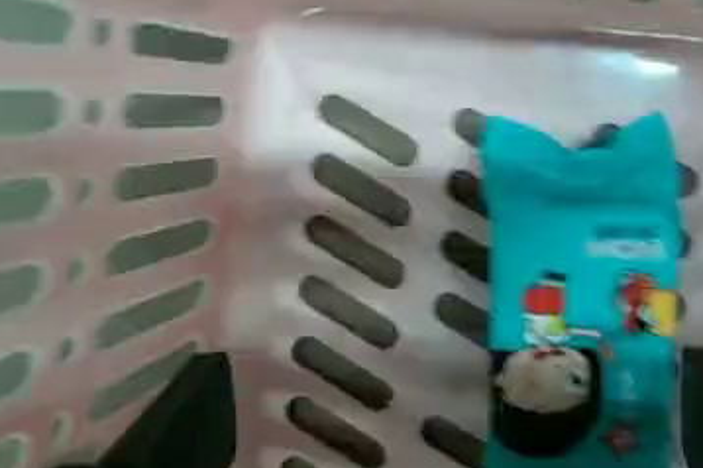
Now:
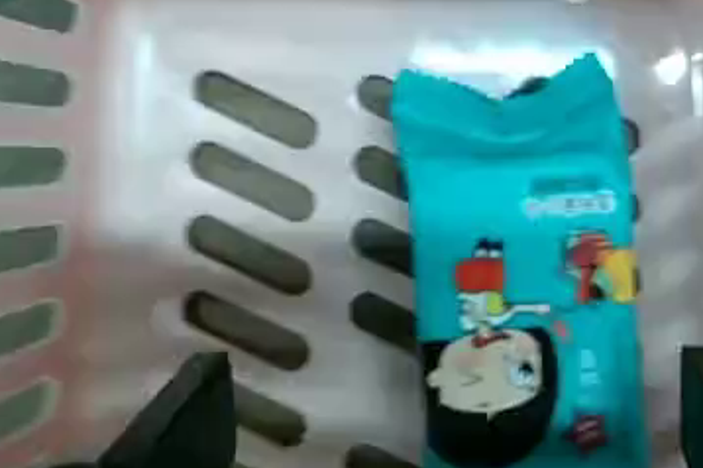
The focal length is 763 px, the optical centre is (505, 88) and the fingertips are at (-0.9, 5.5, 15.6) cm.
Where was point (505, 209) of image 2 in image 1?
[570, 247]
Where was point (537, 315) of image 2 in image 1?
[588, 338]
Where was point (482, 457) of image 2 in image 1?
[534, 446]
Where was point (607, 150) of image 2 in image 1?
[662, 204]
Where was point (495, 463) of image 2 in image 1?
[544, 452]
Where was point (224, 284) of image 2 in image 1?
[332, 272]
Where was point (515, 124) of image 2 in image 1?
[585, 173]
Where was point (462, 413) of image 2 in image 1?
[520, 410]
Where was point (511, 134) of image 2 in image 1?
[581, 179]
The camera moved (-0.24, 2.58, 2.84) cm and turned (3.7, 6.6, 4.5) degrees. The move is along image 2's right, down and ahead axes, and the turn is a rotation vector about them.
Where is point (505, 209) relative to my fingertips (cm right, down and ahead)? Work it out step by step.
Match in image 1: (570, 247)
Lens distortion: small
With the camera's turn undone = (570, 247) rotated by (-3.7, -6.6, -4.5) degrees = (497, 296)
Shift in y = 296 − 209 = 87 px
Pixels from centre = 296 − 88 = 208 px
Depth = (focal length × move down − pixels from centre × move ahead) ÷ shift = (763 × 2.58 − 208 × 2.84) ÷ 87 = (1968.54 − 590.72) ÷ 87 = 1377.82 ÷ 87 = 15.8 cm
Right of the camera = (x − centre x) × depth ÷ focal length = (505 − 505) × 15.8 ÷ 763 = 0.0 cm
Down from the camera = (y − centre y) × depth ÷ focal length = (209 − 88) × 15.8 ÷ 763 = 2.5 cm
Offset = (right, down, depth) − fingertips = (0.0, 2.5, 15.8) − (-0.9, 5.5, 15.6) = (0.9, -3.0, 0.2) cm
Is that point where the fingertips would close? no
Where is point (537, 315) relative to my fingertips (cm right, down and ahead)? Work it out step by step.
Match in image 1: (588, 338)
Lens distortion: small
With the camera's turn undone = (588, 338) rotated by (-3.7, -6.6, -4.5) degrees = (522, 388)
Shift in y = 388 − 315 = 73 px
Pixels from centre = 388 − 88 = 300 px
Depth = (focal length × move down − pixels from centre × move ahead) ÷ shift = (763 × 2.58 − 300 × 2.84) ÷ 73 = (1968.54 − 852) ÷ 73 = 1116.54 ÷ 73 = 15.3 cm
Right of the camera = (x − centre x) × depth ÷ focal length = (537 − 505) × 15.3 ÷ 763 = 0.6 cm
Down from the camera = (y − centre y) × depth ÷ focal length = (315 − 88) × 15.3 ÷ 763 = 4.6 cm
Offset = (right, down, depth) − fingertips = (0.6, 4.6, 15.3) − (-0.9, 5.5, 15.6) = (1.5, -0.9, -0.3) cm
Is that point where the fingertips would close? yes
